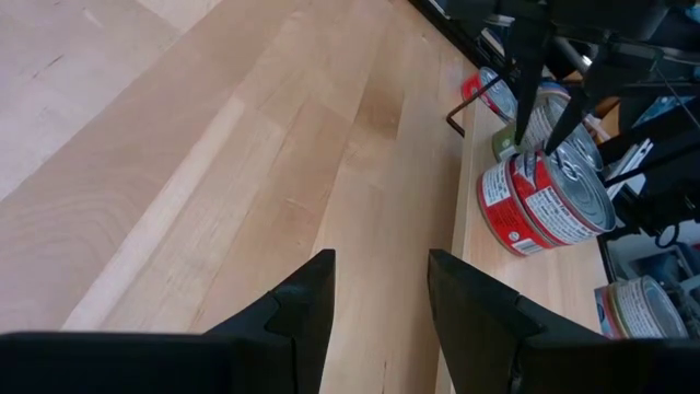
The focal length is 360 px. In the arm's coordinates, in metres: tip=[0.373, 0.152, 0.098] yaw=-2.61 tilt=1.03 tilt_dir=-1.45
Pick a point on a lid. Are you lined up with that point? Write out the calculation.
Lid: pixel (576, 182)
Spot straight below the gripper: (254, 329)
Error right in the image ≈ 0.201 m
Error up in the image ≈ 0.115 m
Image right, in the arm's axes = (cos(yaw), sin(yaw)) = (cos(-2.61), sin(-2.61)) = (-0.862, -0.507)
Image up, in the arm's axes = (-sin(yaw), cos(yaw)) = (0.507, -0.862)
Move = error right × image right + error up × image up = 0.201 × (-0.862, -0.507) + 0.115 × (0.507, -0.862) = (-0.115, -0.201) m
Goal = tip + move = (0.373, 0.152) + (-0.115, -0.201) = (0.258, -0.049) m
Distance to move = √((-0.115)² + (-0.201)²) = 0.232 m
Lined up (within 0.02 m)? 0.232 ≥ 0.02, so no
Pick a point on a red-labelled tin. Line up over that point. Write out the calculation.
Red-labelled tin: pixel (511, 226)
Spot straight below the gripper: (254, 329)
Error right in the image ≈ 0.179 m
Error up in the image ≈ 0.092 m
Image right, in the arm's axes = (cos(yaw), sin(yaw)) = (cos(-2.61), sin(-2.61)) = (-0.862, -0.507)
Image up, in the arm's axes = (-sin(yaw), cos(yaw)) = (0.507, -0.862)
Move = error right × image right + error up × image up = 0.179 × (-0.862, -0.507) + 0.092 × (0.507, -0.862) = (-0.108, -0.170) m
Goal = tip + move = (0.373, 0.152) + (-0.108, -0.170) = (0.265, -0.018) m
Distance to move = √((-0.108)² + (-0.170)²) = 0.201 m
Lined up before moving (within 0.02 m)? 0.201 ≥ 0.02, so no
